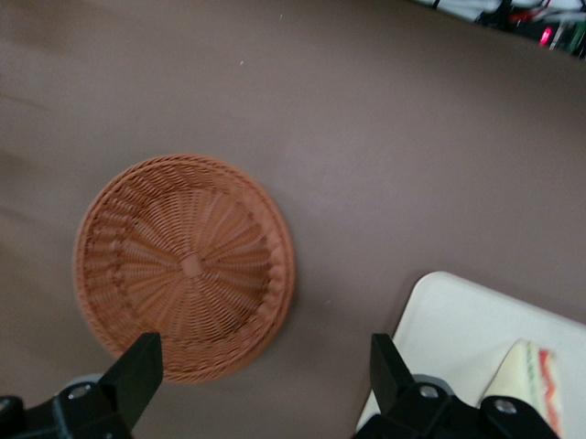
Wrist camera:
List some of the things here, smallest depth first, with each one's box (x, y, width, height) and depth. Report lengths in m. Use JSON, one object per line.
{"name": "white plastic tray", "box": [394, 272, 192, 167], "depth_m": 0.472}
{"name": "brown wicker basket", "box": [74, 155, 221, 227], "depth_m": 0.494}

